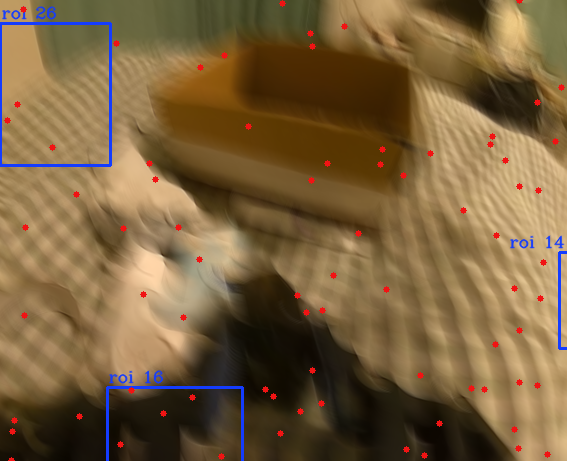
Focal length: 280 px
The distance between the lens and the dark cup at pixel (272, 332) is 9 cm.
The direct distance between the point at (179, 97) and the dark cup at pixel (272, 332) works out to 19 cm.
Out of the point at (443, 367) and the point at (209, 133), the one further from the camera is the point at (209, 133).
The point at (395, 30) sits 148 cm from the camera.
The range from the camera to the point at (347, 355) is 8 cm.
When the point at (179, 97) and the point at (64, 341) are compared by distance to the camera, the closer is the point at (64, 341).
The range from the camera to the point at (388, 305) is 15 cm.
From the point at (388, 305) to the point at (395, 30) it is 210 cm.
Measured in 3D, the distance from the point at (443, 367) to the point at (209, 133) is 22 cm.
